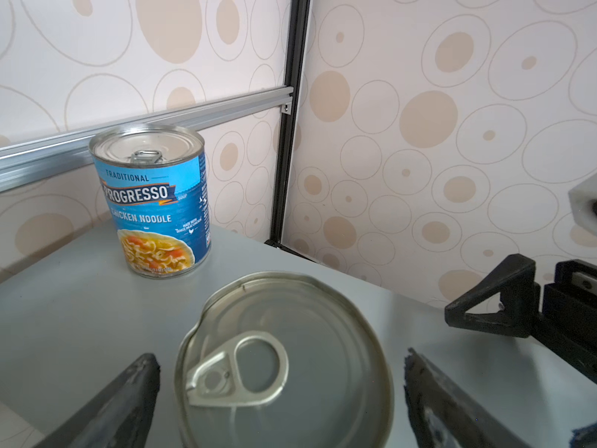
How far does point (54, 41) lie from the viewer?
237 millimetres

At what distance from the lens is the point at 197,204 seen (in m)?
0.214

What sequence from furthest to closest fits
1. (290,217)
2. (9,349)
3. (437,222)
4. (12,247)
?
(290,217), (437,222), (12,247), (9,349)

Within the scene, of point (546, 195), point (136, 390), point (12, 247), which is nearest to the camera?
point (136, 390)

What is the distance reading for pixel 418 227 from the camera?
2.143 ft

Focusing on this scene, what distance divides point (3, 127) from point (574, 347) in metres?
0.521

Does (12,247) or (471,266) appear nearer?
(12,247)

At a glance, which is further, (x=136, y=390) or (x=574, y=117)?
(x=574, y=117)

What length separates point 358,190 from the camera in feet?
2.252

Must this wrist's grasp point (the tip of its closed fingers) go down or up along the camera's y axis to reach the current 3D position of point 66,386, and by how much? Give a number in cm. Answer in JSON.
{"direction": "down", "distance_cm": 4.7}

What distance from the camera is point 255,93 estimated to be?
53.0 centimetres

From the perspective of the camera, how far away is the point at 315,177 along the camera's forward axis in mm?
730

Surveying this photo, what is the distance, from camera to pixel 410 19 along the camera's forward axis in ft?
1.597

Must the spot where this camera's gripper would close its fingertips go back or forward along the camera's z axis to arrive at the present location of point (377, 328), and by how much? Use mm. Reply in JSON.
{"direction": "forward", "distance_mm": 134}

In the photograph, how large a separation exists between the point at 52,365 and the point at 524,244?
0.759m

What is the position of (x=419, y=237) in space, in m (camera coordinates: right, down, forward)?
(0.305, 0.031, 0.662)

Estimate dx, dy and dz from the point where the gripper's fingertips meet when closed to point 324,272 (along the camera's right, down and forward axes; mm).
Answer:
(34, -3, 177)

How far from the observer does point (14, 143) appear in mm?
234

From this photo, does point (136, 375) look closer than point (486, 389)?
Yes

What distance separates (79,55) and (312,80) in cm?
47.8

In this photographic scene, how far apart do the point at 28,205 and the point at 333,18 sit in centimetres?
61.5

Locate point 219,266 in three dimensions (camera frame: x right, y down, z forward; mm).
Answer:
(-82, 40, 255)

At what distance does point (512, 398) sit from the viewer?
19.8 centimetres

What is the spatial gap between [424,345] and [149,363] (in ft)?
0.712

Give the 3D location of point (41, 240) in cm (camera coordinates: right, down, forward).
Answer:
(-31.9, 1.9, 28.9)

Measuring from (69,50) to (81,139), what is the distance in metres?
0.084

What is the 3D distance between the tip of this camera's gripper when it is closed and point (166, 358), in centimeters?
12.8
